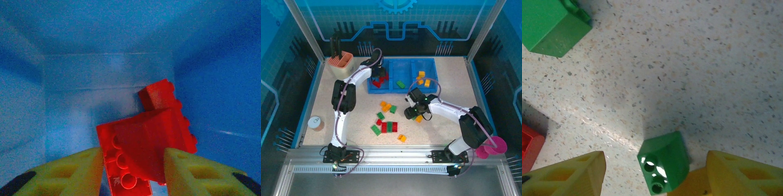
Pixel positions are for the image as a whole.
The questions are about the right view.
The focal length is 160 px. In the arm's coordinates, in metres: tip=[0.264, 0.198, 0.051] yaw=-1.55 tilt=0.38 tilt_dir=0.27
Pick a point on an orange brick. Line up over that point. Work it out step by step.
Orange brick: pixel (691, 186)
Going straight down, the gripper lands at: (657, 148)
Error right in the picture ≈ 0.025 m
Error up in the picture ≈ -0.039 m
Picture right, in the arm's axes = (cos(yaw), sin(yaw)) = (cos(-1.55), sin(-1.55)) = (0.021, -1.000)
Picture up, in the arm's axes = (-sin(yaw), cos(yaw)) = (1.000, 0.021)
Move = error right * picture right + error up * picture up = 0.025 * (0.021, -1.000) + (-0.039) * (1.000, 0.021) = (-0.038, -0.026) m
New position = tip + move = (0.264, 0.198) + (-0.038, -0.026) = (0.226, 0.172) m
Distance to move = sqrt((-0.038)^2 + (-0.026)^2) = 0.046 m
Lined up before the move (within 0.02 m)? 0.046 >= 0.02, so no
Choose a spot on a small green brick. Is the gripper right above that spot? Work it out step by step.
Small green brick: pixel (662, 163)
Going straight down, the gripper lands at: (657, 148)
Error right in the picture ≈ 0.004 m
Error up in the picture ≈ -0.009 m
Picture right, in the arm's axes = (cos(yaw), sin(yaw)) = (cos(-1.55), sin(-1.55)) = (0.021, -1.000)
Picture up, in the arm's axes = (-sin(yaw), cos(yaw)) = (1.000, 0.021)
Move = error right * picture right + error up * picture up = 0.004 * (0.021, -1.000) + (-0.009) * (1.000, 0.021) = (-0.009, -0.004) m
New position = tip + move = (0.264, 0.198) + (-0.009, -0.004) = (0.255, 0.194) m
Distance to move = sqrt((-0.009)^2 + (-0.004)^2) = 0.010 m
Lined up (within 0.02 m)? 0.010 < 0.02, so yes
